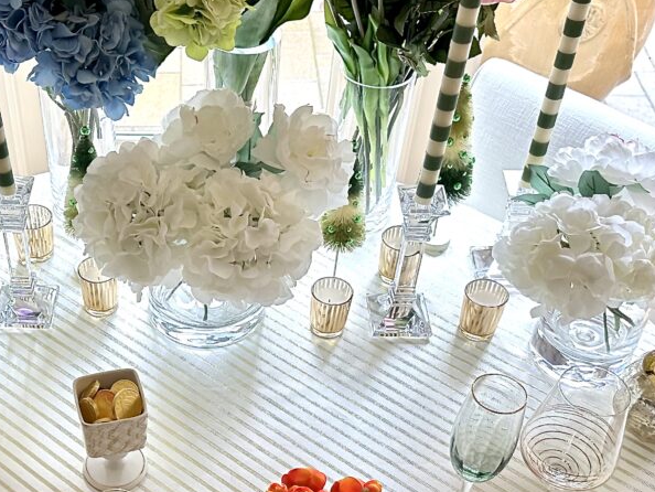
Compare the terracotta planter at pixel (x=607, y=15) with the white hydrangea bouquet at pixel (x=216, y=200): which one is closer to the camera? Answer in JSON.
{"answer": "white hydrangea bouquet"}
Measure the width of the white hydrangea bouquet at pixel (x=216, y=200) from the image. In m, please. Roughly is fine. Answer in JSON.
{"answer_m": 0.27}
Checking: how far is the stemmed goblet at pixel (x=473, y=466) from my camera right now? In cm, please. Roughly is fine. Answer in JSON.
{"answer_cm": 145}
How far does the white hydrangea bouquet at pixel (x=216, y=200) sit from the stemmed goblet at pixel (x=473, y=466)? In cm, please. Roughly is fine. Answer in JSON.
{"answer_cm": 35}
